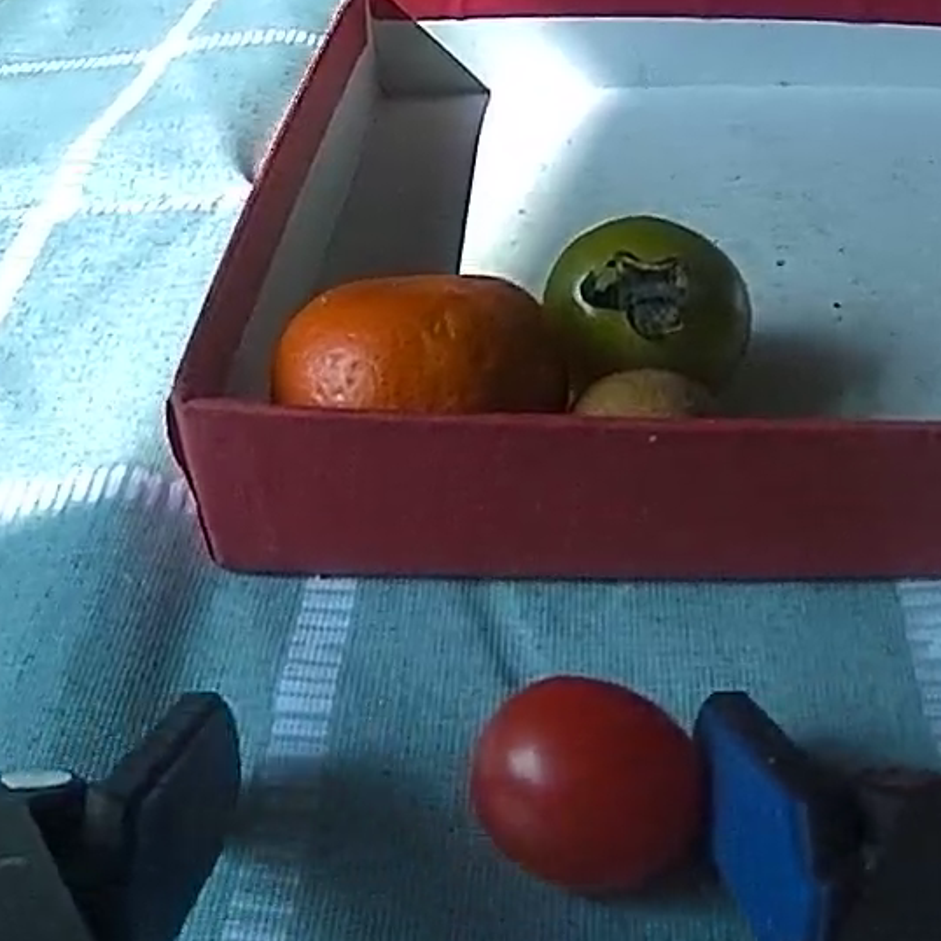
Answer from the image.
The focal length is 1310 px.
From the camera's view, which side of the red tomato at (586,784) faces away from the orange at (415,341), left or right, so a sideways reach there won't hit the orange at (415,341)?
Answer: right
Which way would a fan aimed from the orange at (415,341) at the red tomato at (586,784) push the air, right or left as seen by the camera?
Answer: right
